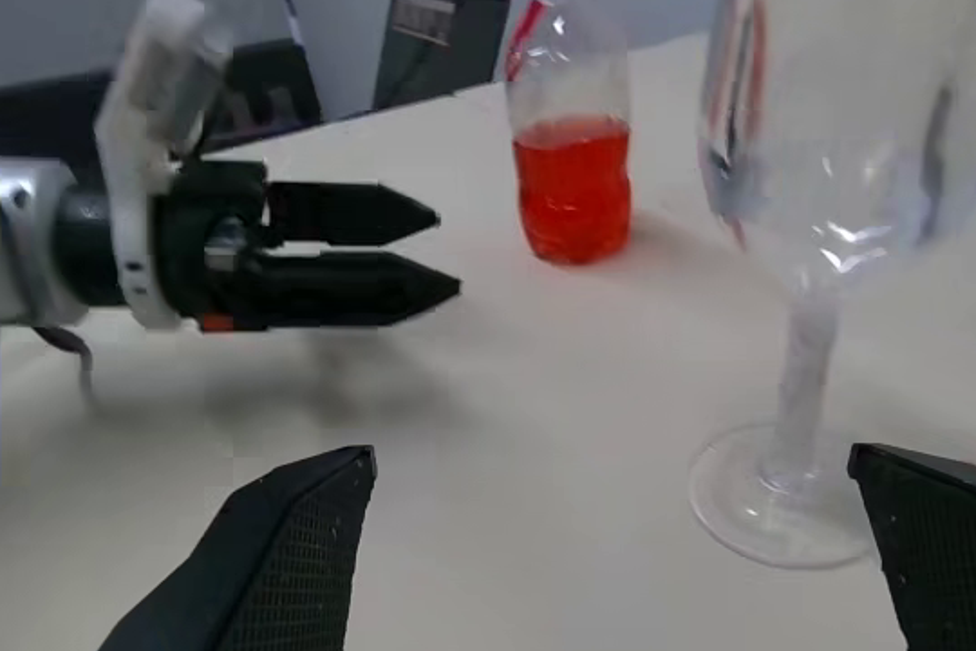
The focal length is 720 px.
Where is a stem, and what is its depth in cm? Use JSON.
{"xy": [790, 458], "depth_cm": 23.9}
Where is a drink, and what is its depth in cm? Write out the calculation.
Location: (573, 156)
Edges: (572, 116), (572, 263)
Size in pixels = 263 − 116 = 147 px
Physical size ≈ 7.9 cm
Depth = focal length × physical size ÷ size in pixels = 720 × 7.9 ÷ 147 = 38.7 cm
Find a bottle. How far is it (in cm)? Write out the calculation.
Location: (570, 105)
Edges: (510, 114), (629, 114)
Size in pixels = 629 − 510 = 119 px
Physical size ≈ 6.4 cm
Depth = focal length × physical size ÷ size in pixels = 720 × 6.4 ÷ 119 = 38.7 cm
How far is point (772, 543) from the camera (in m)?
0.236
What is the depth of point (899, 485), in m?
0.091
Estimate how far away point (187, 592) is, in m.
0.063
